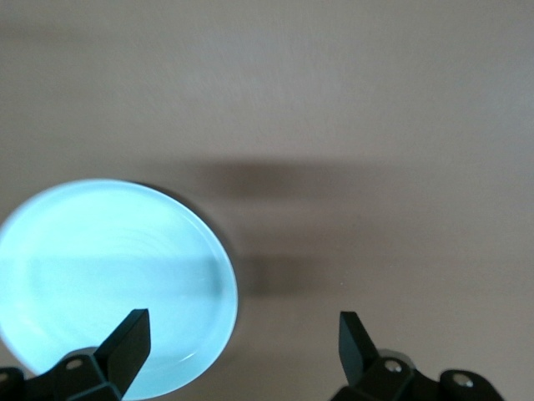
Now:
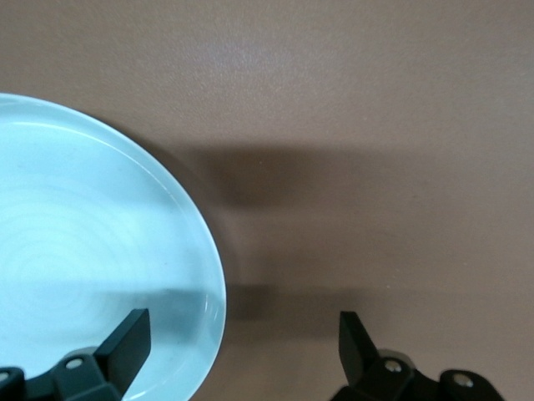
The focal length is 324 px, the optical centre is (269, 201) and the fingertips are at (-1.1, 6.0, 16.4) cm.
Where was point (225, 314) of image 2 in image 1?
[236, 288]
